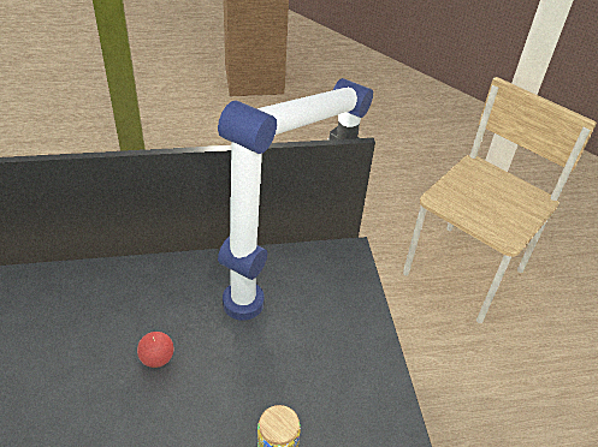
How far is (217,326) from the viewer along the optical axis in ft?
4.908

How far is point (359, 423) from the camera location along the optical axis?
4.413ft

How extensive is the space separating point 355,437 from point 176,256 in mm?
643

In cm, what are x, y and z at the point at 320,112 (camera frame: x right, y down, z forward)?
(4.7, -24.1, 137.8)

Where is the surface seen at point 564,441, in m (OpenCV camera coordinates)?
(0.982, 0.807, 2.350)

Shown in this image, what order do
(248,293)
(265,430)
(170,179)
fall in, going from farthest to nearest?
(170,179)
(248,293)
(265,430)

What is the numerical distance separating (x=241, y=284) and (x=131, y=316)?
11.04 inches

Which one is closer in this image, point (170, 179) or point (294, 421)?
point (294, 421)

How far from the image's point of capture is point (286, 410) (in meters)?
1.208

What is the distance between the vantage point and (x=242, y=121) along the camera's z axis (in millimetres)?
1143

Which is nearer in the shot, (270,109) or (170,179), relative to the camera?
(270,109)

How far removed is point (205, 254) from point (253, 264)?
30.4 centimetres

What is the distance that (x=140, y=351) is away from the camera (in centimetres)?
137.5

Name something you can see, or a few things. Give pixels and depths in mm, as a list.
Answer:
- jar (278,439): 1167 mm

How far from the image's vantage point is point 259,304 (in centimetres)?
150.3

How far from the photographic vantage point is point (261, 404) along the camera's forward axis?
1.364 metres

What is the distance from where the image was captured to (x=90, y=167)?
152.9cm

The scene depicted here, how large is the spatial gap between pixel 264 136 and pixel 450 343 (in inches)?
68.63
